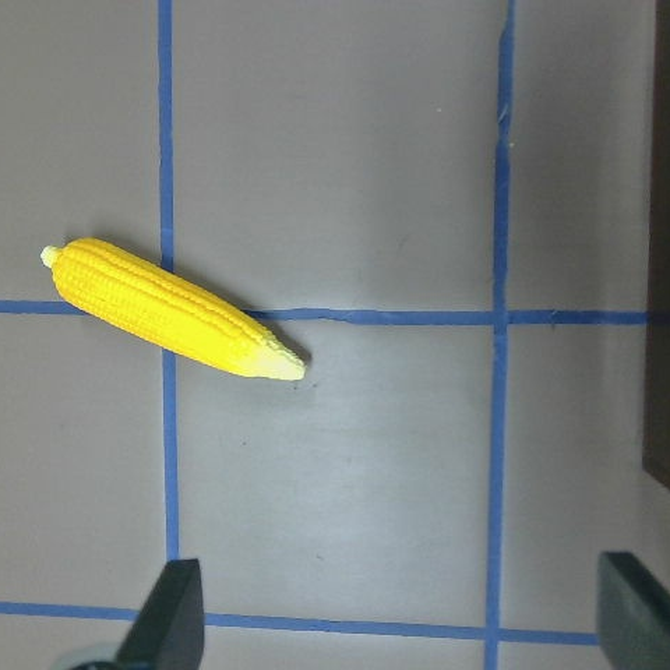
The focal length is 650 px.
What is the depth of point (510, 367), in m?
0.465
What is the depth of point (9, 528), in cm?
50.4
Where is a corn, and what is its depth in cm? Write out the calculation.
Position in the image: (103, 279)
Edge pixels: (44, 251), (302, 377)
Apparent size = √((302 - 44)² + (377 - 251)²) = 287 px
True size ≈ 19.7 cm
Distance from the camera = focal length × true size / apparent size = 650 × 19.7 / 287 = 44.6 cm
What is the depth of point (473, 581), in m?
0.492
